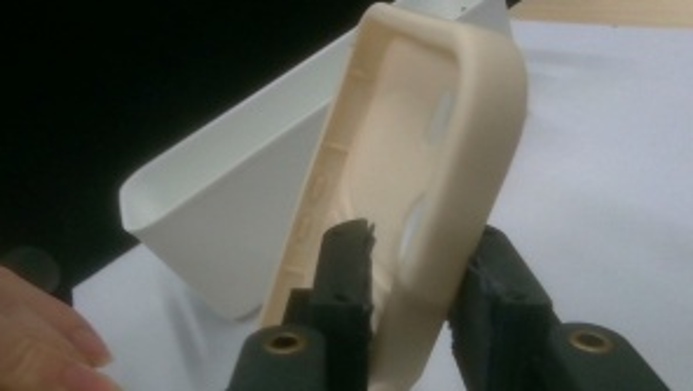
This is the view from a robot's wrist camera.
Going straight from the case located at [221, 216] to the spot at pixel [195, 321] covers 106 mm.
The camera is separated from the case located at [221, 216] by 294 mm.
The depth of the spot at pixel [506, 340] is 71 mm.
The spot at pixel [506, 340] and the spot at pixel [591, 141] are 284 mm apart.
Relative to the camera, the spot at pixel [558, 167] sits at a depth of 312 mm.
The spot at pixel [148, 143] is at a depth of 833 mm.
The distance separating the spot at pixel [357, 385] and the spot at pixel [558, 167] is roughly 276 mm.
